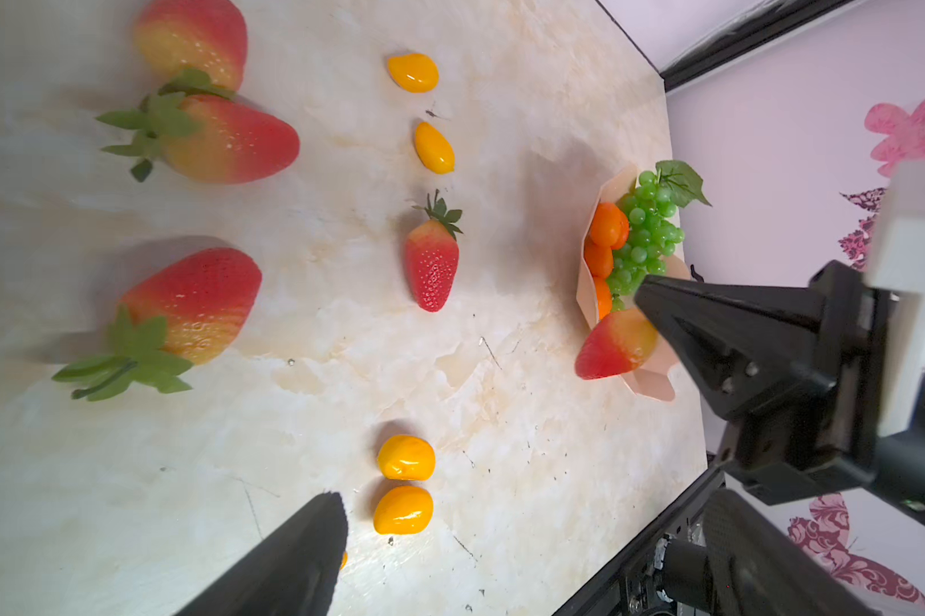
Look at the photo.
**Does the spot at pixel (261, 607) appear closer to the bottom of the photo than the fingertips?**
yes

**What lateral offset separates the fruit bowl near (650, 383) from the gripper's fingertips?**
151 millimetres to the right

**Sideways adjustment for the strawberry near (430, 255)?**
60 millimetres to the left

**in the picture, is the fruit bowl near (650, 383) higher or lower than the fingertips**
higher

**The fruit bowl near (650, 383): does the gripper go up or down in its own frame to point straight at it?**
down

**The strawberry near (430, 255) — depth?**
258 millimetres

